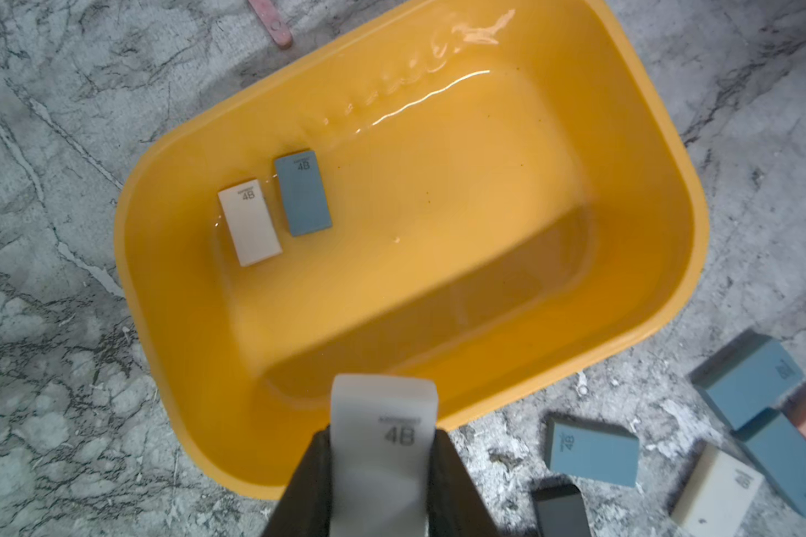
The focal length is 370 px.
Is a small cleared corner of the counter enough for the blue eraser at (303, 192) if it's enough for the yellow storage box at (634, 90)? yes
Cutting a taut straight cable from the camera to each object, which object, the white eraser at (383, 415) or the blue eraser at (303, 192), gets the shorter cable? the white eraser
